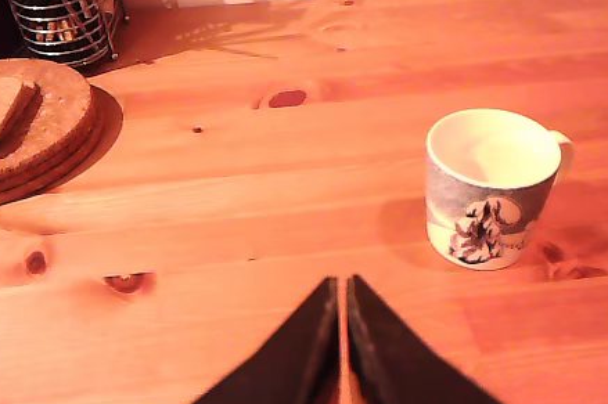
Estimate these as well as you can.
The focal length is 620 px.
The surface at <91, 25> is 1.6 inches above the work surface.
